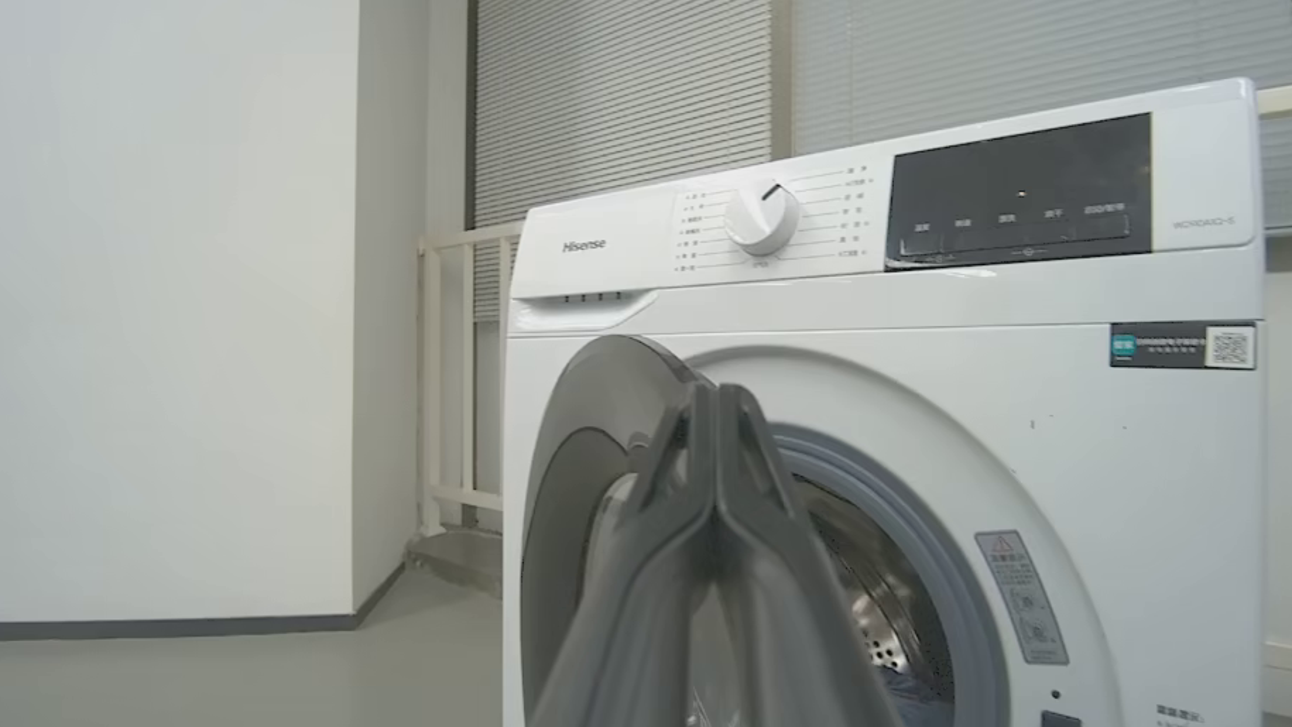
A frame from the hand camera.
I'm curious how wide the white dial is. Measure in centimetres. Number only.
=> 5.1
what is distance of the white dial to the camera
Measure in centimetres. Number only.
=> 48.2
